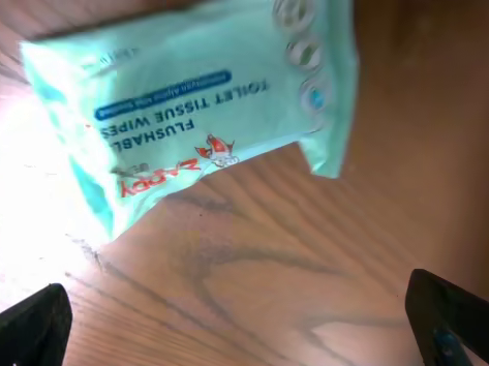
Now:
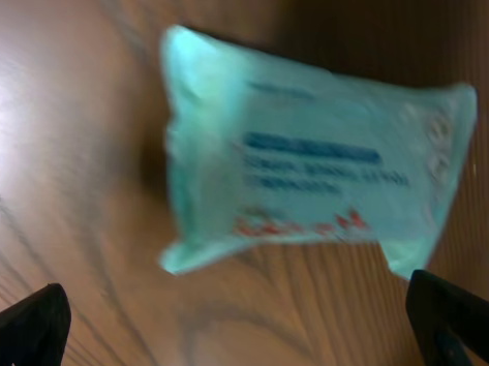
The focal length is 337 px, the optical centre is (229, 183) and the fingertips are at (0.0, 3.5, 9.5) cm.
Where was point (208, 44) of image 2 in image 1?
[45, 47]
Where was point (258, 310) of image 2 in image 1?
[251, 246]
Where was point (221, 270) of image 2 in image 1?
[194, 223]
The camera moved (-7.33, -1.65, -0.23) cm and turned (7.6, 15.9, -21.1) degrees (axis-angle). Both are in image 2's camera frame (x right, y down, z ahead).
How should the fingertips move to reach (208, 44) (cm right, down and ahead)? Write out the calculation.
Same point in image 1: (45, 47)
Lens distortion: small
With the camera's turn undone = (45, 47) rotated by (-7.6, -15.9, 21.1) degrees = (-14, -5)
Parallax in x = -14 − 208 = -222 px
Pixels from centre = -14 − 229 = -243 px
Depth = (focal length × move right − pixels from centre × move ahead) / parallax = (337 × (-7.33) − (-243) × (-0.23)) / (-222) = (-2470.21 − 55.89) / (-222) = -2526.1 / (-222) = 11.4 cm
Right of the camera = (x − centre x) × depth / focal length = (208 − 229) × 11.4 / 337 = -0.7 cm
Down from the camera = (y − centre y) × depth / focal length = (44 − 183) × 11.4 / 337 = -4.7 cm
Offset = (right, down, depth) − fingertips = (-0.7, -4.7, 11.4) − (0.0, 3.5, 9.5) = (-0.7, -8.2, 1.9) cm
Between the fingers? no
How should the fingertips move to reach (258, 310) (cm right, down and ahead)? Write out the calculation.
Same point in image 1: (251, 246)
Lens distortion: small
With the camera's turn undone = (251, 246) rotated by (-7.6, -15.9, 21.1) degrees = (123, 282)
Parallax in x = 123 − 258 = -135 px
Pixels from centre = 123 − 229 = -106 px
Depth = (focal length × move right − pixels from centre × move ahead) / parallax = (337 × (-7.33) − (-106) × (-0.23)) / (-135) = (-2470.21 − 24.38) / (-135) = -2494.59 / (-135) = 18.5 cm
Right of the camera = (x − centre x) × depth / focal length = (258 − 229) × 18.5 / 337 = 1.6 cm
Down from the camera = (y − centre y) × depth / focal length = (310 − 183) × 18.5 / 337 = 7.0 cm
Offset = (right, down, depth) − fingertips = (1.6, 7.0, 18.5) − (0.0, 3.5, 9.5) = (1.6, 3.5, 9.0) cm
Between the fingers? no
